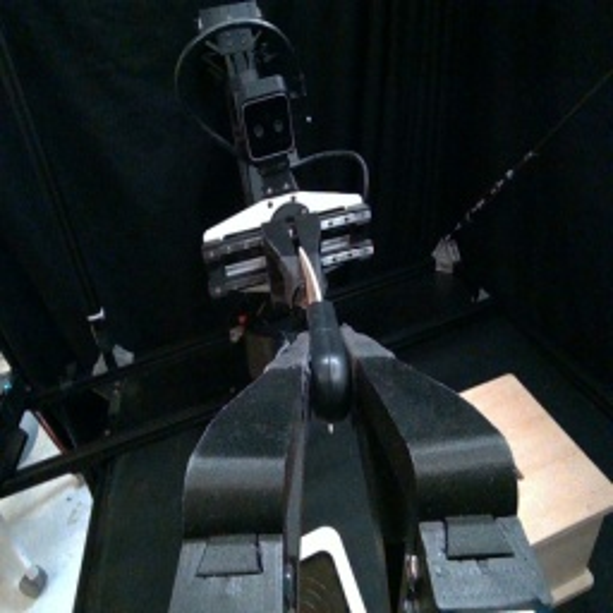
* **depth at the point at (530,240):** 640 mm
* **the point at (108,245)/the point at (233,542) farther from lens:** the point at (108,245)
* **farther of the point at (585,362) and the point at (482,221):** the point at (482,221)
